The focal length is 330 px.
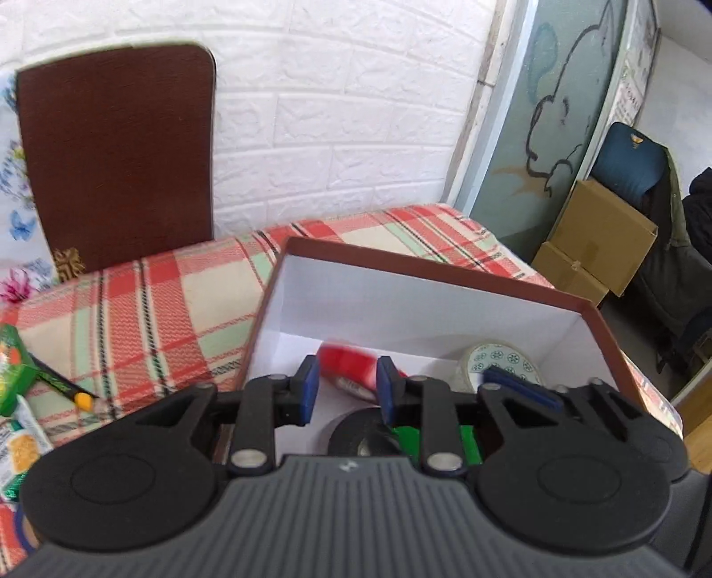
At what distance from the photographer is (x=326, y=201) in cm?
45.9

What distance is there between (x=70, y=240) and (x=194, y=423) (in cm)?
30.8

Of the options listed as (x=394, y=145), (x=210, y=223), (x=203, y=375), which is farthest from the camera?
(x=394, y=145)

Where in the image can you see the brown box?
[592, 311]

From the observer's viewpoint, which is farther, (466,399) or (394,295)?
(394,295)

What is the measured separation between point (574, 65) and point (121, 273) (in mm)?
1041

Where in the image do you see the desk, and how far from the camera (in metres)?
(147, 311), 0.254 metres

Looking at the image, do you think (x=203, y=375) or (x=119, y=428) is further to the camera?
(x=203, y=375)

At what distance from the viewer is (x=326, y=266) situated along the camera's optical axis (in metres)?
0.22

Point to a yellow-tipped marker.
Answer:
(67,387)

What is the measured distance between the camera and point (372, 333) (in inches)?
10.23

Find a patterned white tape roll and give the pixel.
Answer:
[494,360]

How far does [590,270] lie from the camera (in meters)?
0.91

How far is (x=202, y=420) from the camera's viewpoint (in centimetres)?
7.4

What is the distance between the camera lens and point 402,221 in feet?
1.49

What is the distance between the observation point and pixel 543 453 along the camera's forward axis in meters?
0.06

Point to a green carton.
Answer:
(14, 374)

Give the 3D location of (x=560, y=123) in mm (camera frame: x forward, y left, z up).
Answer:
(697, -598, 460)

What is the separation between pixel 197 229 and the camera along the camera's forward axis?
339mm

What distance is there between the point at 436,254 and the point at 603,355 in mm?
241

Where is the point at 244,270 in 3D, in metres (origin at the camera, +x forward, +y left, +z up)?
(0.313, 0.099, 0.017)

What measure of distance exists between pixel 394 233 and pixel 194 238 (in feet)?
0.81
